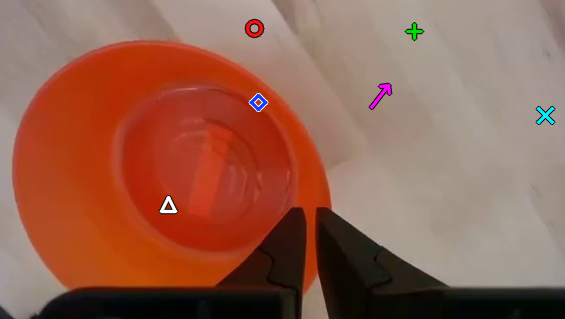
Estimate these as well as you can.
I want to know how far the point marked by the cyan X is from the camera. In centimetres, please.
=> About 13.9 centimetres
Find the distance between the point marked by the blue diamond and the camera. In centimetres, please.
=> About 14.1 centimetres
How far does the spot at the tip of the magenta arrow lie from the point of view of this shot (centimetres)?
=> About 14.1 centimetres
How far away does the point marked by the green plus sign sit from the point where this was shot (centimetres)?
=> About 13.5 centimetres
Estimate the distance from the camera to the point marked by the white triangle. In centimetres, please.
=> About 15.9 centimetres
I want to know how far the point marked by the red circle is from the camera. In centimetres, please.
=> About 13.8 centimetres
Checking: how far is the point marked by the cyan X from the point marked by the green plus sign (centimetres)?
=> About 6.9 centimetres
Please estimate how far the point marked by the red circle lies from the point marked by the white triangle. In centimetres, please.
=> About 9.3 centimetres
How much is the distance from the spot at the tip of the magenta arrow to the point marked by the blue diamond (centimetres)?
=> About 5.8 centimetres
